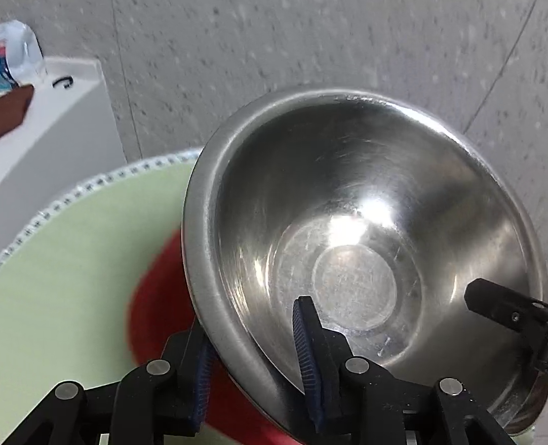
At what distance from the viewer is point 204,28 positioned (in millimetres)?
361

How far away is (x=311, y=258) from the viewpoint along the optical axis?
0.176 m

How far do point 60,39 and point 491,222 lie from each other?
0.685 m

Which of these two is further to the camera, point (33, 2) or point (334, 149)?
point (33, 2)

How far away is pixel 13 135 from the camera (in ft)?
1.218

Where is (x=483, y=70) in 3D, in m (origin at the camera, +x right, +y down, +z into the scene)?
(0.254, -0.180, 0.280)

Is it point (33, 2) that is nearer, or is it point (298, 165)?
point (298, 165)

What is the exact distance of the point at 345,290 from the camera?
6.81 inches

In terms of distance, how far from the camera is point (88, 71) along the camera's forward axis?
44.7 centimetres

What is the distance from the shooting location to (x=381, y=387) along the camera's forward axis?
0.063m

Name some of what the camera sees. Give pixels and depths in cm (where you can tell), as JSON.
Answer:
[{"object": "floor", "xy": [354, 0], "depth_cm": 28.0}, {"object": "pale green cloth", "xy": [61, 278]}, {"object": "white counter", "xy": [15, 187], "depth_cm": 35.1}, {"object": "plastic bag", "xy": [5, 55]}]

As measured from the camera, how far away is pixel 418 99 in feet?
1.148

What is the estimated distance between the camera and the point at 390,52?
317mm

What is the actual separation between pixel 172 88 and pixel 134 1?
0.536 feet

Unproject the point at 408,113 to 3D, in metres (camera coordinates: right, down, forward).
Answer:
(0.078, -0.062, 0.161)

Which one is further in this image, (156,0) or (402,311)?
(156,0)

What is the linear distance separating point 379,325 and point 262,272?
0.247 ft

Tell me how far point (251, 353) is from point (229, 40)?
1.332 feet
